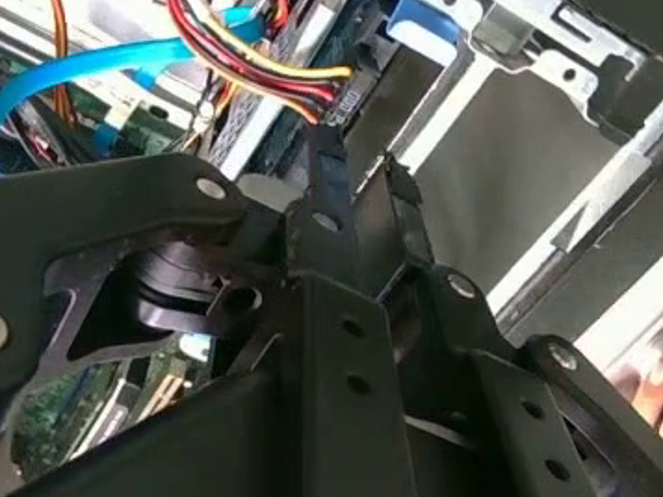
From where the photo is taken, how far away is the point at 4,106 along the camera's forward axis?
200mm

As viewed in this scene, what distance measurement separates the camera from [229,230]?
0.11 metres

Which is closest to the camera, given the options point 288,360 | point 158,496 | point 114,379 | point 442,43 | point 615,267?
point 158,496

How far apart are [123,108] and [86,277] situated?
20.8cm

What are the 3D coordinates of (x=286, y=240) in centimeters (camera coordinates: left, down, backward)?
(0.7, -0.1, -11.4)

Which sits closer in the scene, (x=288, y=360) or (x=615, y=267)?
(x=288, y=360)

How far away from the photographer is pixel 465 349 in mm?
109

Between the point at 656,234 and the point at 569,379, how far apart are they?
0.09 meters

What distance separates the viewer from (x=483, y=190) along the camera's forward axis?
282 millimetres

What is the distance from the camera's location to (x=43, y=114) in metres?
0.27

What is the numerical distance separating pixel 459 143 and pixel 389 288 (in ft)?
0.65

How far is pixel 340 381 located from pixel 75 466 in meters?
0.03

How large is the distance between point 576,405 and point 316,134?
0.07m

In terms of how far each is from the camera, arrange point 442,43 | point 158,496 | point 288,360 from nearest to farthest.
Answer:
point 158,496 → point 288,360 → point 442,43

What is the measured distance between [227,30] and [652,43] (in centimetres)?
9.7

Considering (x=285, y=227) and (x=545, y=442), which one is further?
(x=285, y=227)

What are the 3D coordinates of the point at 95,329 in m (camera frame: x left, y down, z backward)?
(0.033, 0.011, -0.102)

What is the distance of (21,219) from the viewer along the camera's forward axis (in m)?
0.08

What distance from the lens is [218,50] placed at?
0.18 meters

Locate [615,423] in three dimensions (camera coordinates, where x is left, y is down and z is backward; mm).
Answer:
(-41, 25, -109)

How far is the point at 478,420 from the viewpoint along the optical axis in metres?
0.10

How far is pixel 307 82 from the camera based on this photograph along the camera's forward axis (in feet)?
0.58

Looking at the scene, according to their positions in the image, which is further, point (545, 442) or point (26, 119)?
point (26, 119)
